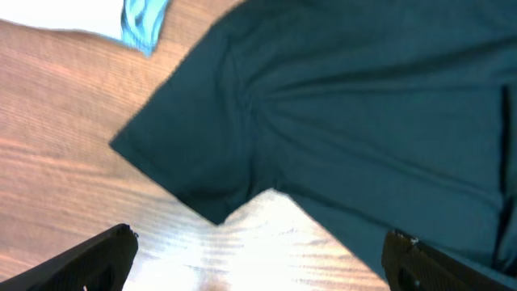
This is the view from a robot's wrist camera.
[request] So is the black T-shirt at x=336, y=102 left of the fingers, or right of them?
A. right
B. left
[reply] A
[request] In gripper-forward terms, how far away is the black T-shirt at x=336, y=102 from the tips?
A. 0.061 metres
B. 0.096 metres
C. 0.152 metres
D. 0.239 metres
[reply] D
